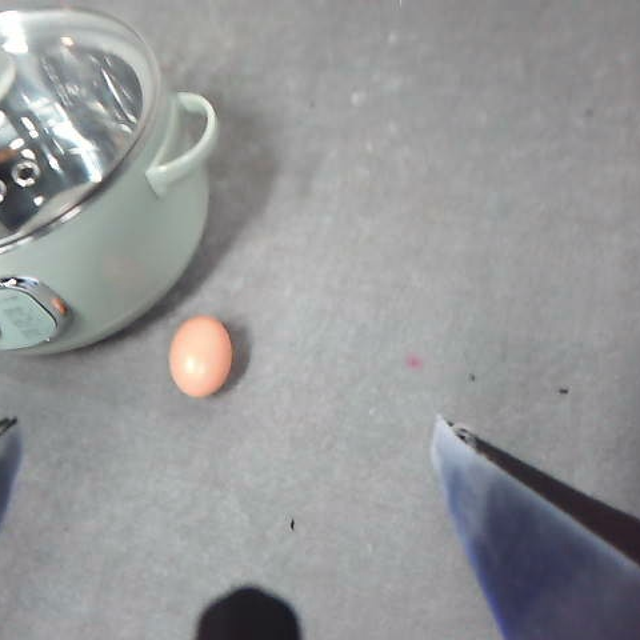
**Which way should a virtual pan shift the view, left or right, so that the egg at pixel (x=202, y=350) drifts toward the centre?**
Left

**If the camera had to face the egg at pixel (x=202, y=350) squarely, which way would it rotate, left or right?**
Left

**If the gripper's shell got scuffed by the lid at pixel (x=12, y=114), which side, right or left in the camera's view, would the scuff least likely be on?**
Right

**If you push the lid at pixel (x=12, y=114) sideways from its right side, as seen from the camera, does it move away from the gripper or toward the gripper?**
Away from the gripper

